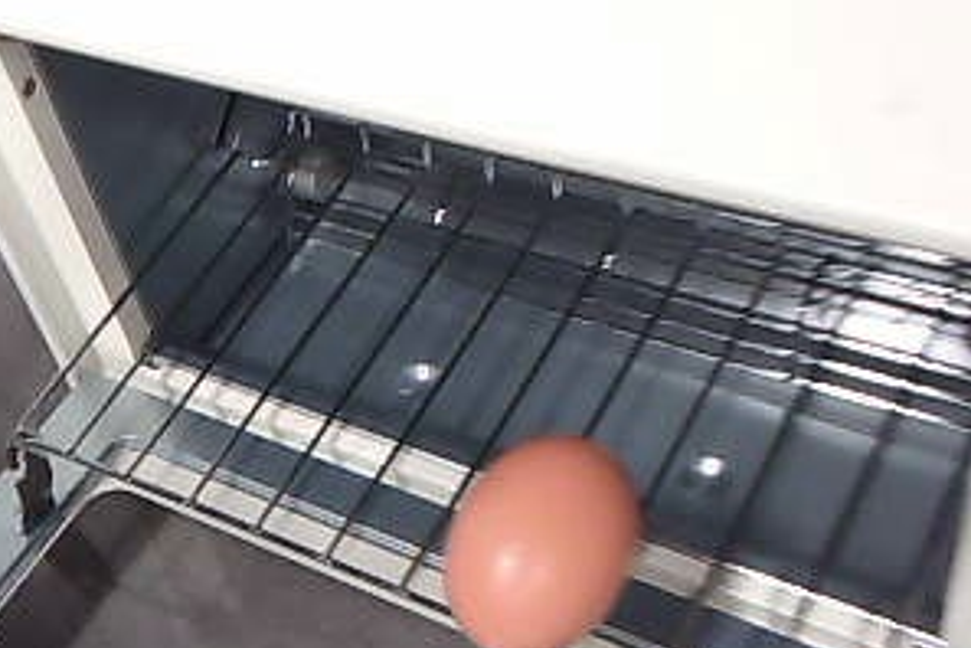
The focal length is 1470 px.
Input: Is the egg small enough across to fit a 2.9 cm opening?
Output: No.
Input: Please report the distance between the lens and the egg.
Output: Approximately 36.2 cm.
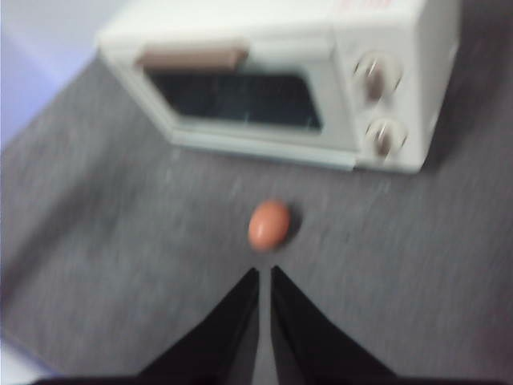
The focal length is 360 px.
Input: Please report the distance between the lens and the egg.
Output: Approximately 38.8 cm.
